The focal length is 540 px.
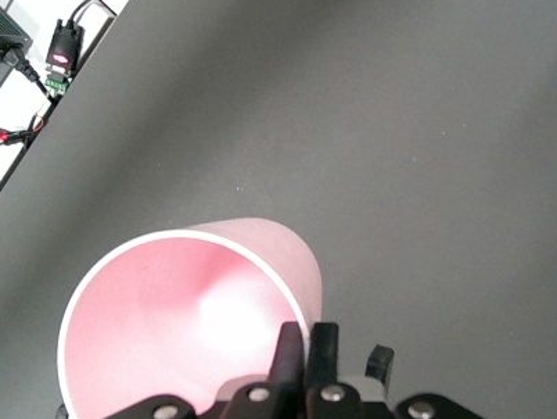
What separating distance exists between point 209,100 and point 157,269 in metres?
0.456

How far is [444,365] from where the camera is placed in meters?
0.623

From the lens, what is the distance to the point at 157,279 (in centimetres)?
20.3

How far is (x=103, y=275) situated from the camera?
164mm

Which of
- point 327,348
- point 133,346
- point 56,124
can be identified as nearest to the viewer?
point 327,348

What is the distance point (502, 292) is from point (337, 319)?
194mm

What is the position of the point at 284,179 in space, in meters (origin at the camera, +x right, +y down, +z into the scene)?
(0.008, -0.035, 0.628)

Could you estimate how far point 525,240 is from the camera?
0.559m

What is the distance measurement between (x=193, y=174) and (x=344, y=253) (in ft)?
0.674

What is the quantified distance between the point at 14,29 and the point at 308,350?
2.219ft

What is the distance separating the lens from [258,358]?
0.217 metres

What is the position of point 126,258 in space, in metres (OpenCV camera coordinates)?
(-0.045, 0.015, 0.169)

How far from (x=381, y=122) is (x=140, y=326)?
1.432 feet

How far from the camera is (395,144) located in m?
0.577

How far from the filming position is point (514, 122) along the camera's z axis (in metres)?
0.532

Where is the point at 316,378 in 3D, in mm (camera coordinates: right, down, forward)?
(10, 41, 133)

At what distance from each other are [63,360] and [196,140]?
51.0 cm

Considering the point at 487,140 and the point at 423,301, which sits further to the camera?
the point at 423,301

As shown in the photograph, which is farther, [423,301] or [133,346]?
[423,301]

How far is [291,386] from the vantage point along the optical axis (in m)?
0.133

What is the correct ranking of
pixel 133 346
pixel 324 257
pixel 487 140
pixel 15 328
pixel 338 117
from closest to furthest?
pixel 133 346
pixel 487 140
pixel 338 117
pixel 324 257
pixel 15 328

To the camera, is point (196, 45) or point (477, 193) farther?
point (196, 45)

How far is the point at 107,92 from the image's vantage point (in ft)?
2.196
